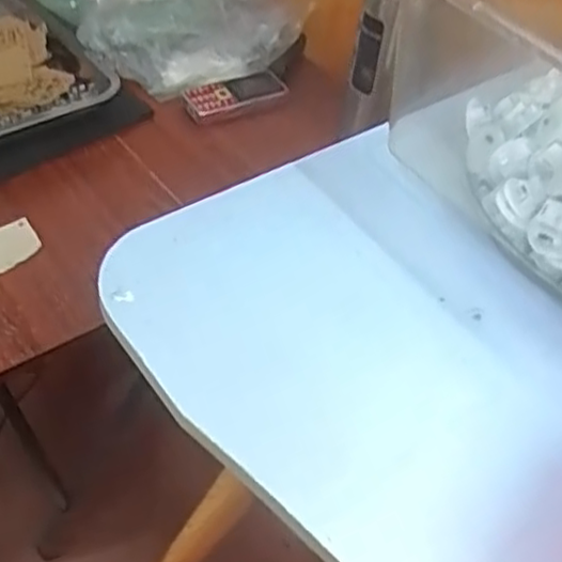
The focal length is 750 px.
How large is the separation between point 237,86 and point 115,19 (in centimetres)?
16.0

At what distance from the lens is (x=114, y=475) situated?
958 mm

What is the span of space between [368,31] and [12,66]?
406mm

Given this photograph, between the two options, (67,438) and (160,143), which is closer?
(160,143)

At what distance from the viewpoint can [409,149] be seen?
1.700 feet

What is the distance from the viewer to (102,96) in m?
0.796

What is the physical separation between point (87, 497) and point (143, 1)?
62.4 centimetres

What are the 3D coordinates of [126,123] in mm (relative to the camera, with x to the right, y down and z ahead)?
(-173, -176, 827)

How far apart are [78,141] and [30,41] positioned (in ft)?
0.680

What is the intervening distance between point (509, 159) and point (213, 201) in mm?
191

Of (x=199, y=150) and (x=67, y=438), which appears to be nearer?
(x=199, y=150)

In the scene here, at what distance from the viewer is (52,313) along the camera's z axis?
60.6 cm

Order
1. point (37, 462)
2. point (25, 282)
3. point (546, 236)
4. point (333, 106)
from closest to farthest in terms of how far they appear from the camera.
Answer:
point (546, 236)
point (25, 282)
point (333, 106)
point (37, 462)

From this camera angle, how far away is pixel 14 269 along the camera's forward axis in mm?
655

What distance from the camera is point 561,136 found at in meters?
0.470

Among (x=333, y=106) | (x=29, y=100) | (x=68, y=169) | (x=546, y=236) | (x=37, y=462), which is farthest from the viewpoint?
(x=37, y=462)

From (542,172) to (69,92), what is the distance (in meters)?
0.575

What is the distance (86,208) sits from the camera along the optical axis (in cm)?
71.3

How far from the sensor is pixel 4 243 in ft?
2.218

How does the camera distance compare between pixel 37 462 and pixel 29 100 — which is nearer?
pixel 29 100

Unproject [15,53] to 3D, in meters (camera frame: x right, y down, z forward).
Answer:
(-0.310, -0.265, 0.854)

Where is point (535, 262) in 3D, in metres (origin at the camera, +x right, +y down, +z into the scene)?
(0.151, -0.011, 0.458)

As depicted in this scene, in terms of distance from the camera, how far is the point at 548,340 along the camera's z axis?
0.436 meters
